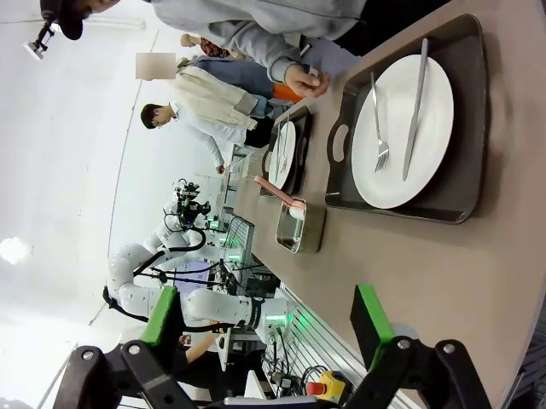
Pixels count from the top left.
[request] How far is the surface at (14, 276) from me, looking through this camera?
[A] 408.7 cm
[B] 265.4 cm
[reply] A
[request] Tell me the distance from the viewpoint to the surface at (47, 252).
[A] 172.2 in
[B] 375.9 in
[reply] A
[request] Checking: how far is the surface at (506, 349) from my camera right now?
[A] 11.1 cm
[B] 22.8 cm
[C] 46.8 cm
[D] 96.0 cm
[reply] B
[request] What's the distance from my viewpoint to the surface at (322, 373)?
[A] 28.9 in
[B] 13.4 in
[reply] A
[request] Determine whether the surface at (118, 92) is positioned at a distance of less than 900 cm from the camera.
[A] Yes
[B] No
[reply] A
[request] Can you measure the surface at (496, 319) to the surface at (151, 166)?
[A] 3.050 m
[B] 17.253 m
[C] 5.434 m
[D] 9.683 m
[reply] C
